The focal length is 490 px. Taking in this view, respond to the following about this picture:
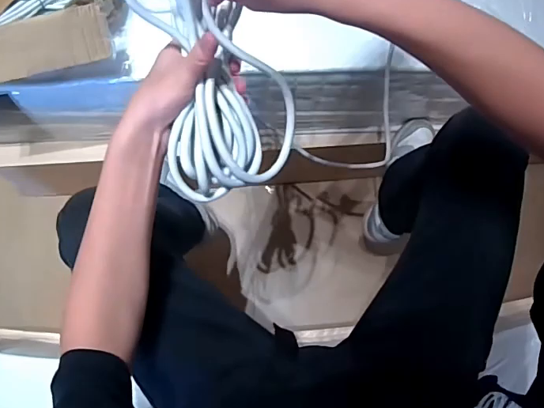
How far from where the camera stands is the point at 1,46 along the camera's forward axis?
1.881 feet

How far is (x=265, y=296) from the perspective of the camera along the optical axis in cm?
107.1

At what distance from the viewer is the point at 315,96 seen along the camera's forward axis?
0.751m

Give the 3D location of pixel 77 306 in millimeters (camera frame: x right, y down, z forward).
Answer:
(-159, 90, 380)

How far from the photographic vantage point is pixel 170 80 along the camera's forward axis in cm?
36.8

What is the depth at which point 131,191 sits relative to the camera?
0.386 m

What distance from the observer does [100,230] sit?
0.384 metres

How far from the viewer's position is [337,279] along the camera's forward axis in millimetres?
1064

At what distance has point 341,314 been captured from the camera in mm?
1026

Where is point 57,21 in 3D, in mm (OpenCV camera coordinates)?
(-289, -246, 581)

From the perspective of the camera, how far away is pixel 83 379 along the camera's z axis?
0.360 meters

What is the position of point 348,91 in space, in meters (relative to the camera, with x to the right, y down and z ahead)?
(0.133, -0.186, 0.801)
